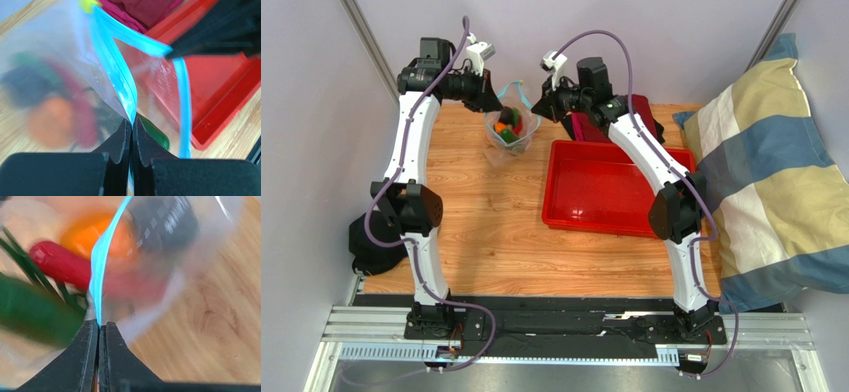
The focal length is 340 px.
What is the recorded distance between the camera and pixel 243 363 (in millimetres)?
409

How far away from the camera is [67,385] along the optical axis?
8.0 cm

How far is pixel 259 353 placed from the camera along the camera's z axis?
41.3 centimetres

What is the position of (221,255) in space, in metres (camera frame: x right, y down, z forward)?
(0.120, -0.051, 0.465)

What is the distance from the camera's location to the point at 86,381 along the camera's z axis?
0.09 meters

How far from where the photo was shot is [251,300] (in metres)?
0.44

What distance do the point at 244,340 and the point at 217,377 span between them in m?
0.06

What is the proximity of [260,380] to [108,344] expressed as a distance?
33.6 cm

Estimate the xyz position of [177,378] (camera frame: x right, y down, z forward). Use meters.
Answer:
(0.054, 0.098, 0.404)

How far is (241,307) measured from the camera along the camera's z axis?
1.432 feet

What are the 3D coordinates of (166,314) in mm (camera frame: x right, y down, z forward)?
(43, 26, 436)

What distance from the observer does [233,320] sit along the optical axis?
43.0 cm

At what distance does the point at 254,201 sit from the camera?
1.633 ft

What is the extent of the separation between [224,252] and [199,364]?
0.515 ft

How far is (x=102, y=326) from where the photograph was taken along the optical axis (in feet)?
0.45
